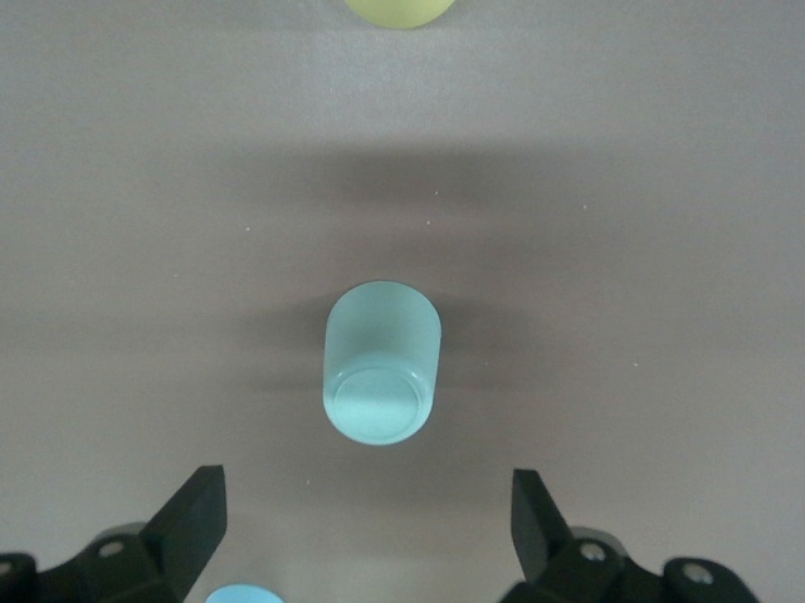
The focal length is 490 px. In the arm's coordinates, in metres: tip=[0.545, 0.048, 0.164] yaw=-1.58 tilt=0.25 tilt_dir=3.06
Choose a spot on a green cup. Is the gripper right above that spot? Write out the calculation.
Green cup: pixel (380, 364)
Where the gripper would land: (384, 364)
Gap right in the image ≈ -0.002 m
Gap up in the image ≈ 0.000 m
Image right, in the arm's axes = (cos(yaw), sin(yaw)) = (cos(-1.58), sin(-1.58)) = (-0.009, -1.000)
Image up, in the arm's axes = (-sin(yaw), cos(yaw)) = (1.000, -0.009)
Move = gap right × image right + gap up × image up = -0.002 × (-0.009, -1.000) + 0.000 × (1.000, -0.009) = (0.000, 0.002) m
Goal = tip + move = (0.545, 0.048) + (0.000, 0.002) = (0.545, 0.050) m
Distance to move = √(0.000² + 0.002²) = 0.002 m
Lined up (within 0.02 m)? 0.002 < 0.02, so yes
